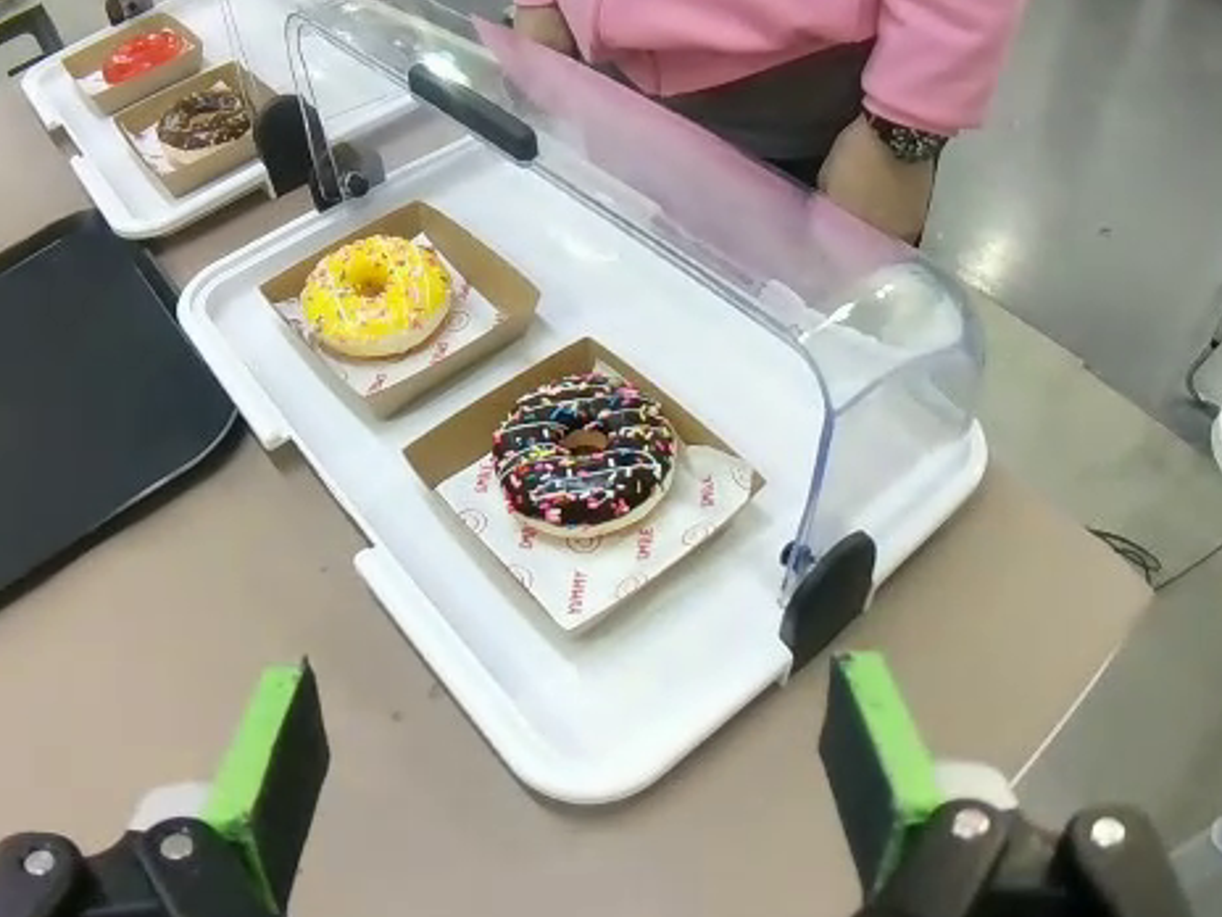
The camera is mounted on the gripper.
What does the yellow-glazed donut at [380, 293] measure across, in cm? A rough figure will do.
About 10 centimeters across.
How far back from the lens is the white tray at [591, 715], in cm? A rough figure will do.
That's 42 centimeters.
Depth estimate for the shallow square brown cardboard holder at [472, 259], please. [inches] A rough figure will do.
24 inches.
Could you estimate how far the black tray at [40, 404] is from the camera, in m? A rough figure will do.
I'd estimate 0.60 meters.
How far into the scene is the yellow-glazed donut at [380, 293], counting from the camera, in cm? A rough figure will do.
59 centimeters.
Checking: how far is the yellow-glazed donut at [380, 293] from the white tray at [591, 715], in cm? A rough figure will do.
My estimate is 30 centimeters.
